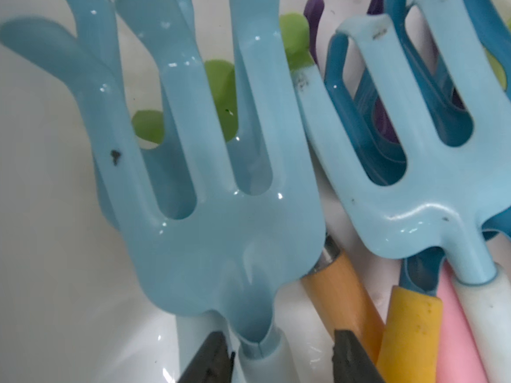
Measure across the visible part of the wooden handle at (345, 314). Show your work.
Real size ≈ 2.2 cm
Opposite edges: (324, 326), (371, 300)
Apparent size = √((371 − 324)² + (326 − 300)²) = 54 px
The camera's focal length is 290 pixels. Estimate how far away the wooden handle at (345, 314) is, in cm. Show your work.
Depth = focal length × real size / apparent size = 290 × 2.2 / 54 = 11.8 cm
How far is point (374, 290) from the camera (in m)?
0.14
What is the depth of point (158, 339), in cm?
13.4
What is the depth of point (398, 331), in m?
0.11
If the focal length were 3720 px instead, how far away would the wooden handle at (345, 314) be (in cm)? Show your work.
Depth = focal length × real size / apparent size = 3720 × 2.2 / 54 = 151.6 cm
